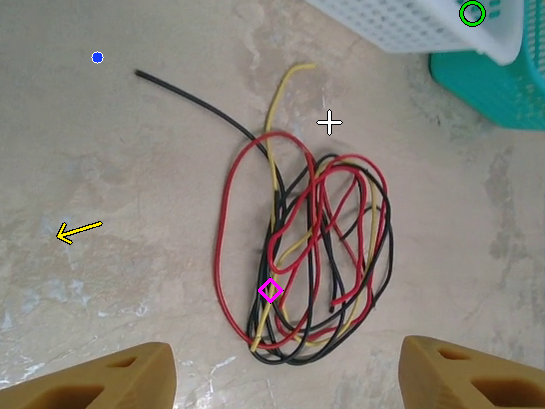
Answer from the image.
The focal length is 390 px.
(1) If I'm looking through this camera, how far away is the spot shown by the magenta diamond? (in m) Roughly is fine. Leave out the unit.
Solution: 0.26
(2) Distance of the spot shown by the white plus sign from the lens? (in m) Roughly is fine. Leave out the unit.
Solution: 0.32
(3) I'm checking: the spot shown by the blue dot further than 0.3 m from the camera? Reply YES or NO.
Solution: NO
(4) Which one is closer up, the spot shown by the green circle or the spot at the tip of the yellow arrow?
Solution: spot at the tip of the yellow arrow
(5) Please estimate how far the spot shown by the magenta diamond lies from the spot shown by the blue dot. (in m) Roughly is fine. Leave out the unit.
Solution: 0.17
